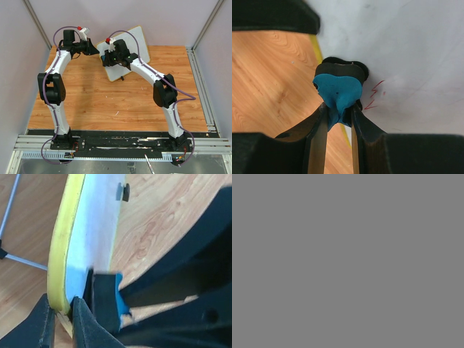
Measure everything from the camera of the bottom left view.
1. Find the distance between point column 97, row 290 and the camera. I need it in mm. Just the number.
178
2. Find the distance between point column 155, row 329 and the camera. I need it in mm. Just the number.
186
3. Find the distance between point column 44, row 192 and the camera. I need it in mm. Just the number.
388
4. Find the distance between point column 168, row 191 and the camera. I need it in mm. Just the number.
551
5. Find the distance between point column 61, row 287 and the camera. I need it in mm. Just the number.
112
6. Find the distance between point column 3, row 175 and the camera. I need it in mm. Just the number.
357
